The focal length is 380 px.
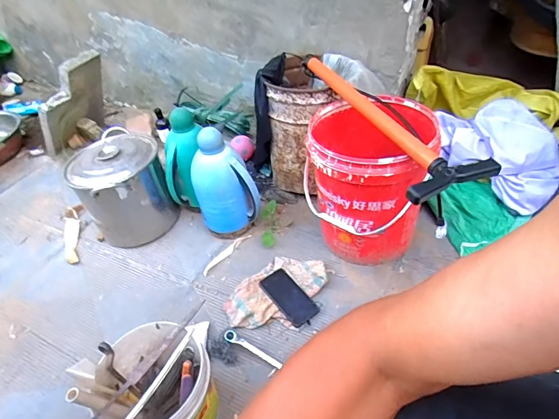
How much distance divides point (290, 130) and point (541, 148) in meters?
0.76

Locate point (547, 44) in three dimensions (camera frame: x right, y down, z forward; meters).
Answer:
(1.488, -0.918, 2.107)

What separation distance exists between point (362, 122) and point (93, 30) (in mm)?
1591

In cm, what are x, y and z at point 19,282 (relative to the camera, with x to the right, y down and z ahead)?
(-79.2, 22.2, 115.6)

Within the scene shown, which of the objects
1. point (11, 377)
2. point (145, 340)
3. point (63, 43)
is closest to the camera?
point (145, 340)

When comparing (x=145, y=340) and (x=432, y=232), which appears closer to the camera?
(x=145, y=340)

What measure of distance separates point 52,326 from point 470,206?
1.26m

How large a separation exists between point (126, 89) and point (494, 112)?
1788 mm

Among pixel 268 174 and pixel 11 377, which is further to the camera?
pixel 268 174

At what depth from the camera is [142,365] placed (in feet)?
2.26

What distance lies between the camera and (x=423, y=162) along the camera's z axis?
2.447 ft

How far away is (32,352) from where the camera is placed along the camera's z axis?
38.25 inches

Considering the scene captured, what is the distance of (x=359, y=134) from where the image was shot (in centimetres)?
105.9

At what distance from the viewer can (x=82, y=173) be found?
1.10m

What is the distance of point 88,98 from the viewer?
1.72 m

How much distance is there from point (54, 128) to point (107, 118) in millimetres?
418

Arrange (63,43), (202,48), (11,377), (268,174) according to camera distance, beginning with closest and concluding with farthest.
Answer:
(11,377) → (268,174) → (202,48) → (63,43)

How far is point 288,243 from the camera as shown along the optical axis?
1.15 m

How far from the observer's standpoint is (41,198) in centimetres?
149.0

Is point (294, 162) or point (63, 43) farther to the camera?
point (63, 43)

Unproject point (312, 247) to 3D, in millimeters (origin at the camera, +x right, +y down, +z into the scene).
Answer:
(100, 115, 1133)

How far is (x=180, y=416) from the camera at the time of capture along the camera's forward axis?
2.105 ft

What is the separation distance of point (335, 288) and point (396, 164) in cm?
37.7
